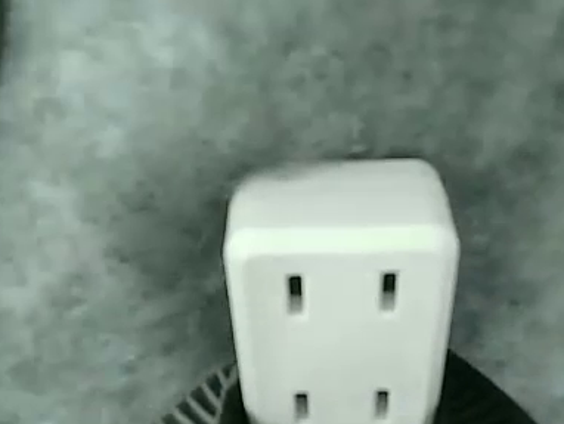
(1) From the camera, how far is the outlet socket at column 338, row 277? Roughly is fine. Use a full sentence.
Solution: The distance from the camera to the outlet socket at column 338, row 277 is 8 cm.
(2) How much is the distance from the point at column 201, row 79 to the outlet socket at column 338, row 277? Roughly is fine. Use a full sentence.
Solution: The real-world distance between the point at column 201, row 79 and the outlet socket at column 338, row 277 is approximately 4 cm.
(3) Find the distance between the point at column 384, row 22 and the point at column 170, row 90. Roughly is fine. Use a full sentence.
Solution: The point at column 170, row 90 lies at a distance from the point at column 384, row 22 of about 3 cm.
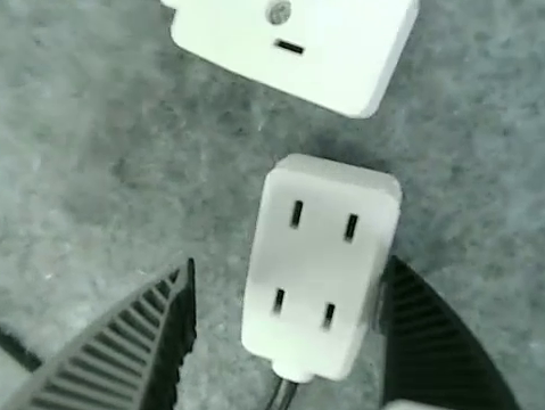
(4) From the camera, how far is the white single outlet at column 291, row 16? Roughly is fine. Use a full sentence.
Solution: The distance from the camera to the white single outlet at column 291, row 16 is 11 cm.
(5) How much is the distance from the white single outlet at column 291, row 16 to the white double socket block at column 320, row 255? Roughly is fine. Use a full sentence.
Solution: The real-world distance between the white single outlet at column 291, row 16 and the white double socket block at column 320, row 255 is approximately 5 cm.
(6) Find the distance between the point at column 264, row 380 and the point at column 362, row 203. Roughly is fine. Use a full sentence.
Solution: The point at column 362, row 203 lies at a distance from the point at column 264, row 380 of about 7 cm.
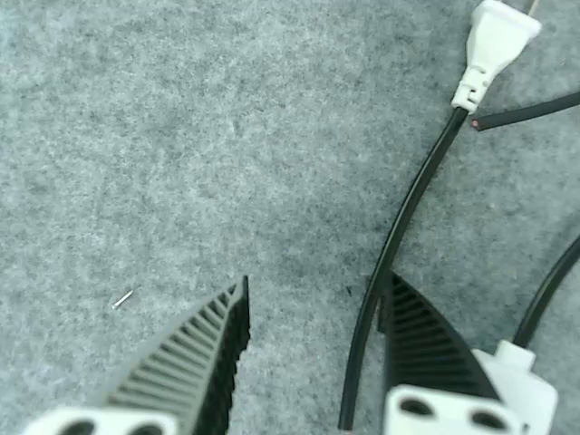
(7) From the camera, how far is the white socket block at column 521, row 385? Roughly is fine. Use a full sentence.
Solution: The distance from the camera to the white socket block at column 521, row 385 is 14 cm.
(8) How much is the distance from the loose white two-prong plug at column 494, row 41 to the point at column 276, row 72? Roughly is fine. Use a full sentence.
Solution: The real-world distance between the loose white two-prong plug at column 494, row 41 and the point at column 276, row 72 is approximately 8 cm.
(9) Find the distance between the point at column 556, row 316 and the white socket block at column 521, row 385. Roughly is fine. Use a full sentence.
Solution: The white socket block at column 521, row 385 lies at a distance from the point at column 556, row 316 of about 4 cm.
